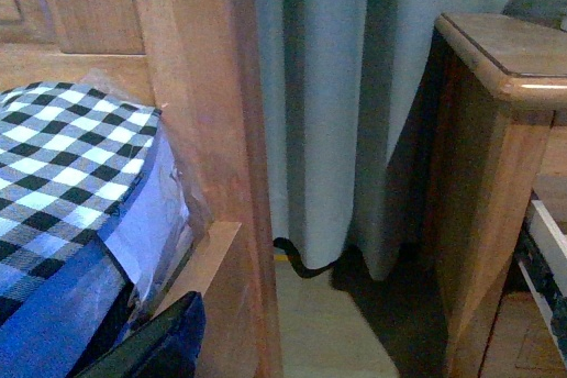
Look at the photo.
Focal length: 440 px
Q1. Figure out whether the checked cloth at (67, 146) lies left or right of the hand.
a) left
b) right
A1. a

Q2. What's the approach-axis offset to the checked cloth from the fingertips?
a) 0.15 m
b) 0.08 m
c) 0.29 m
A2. a

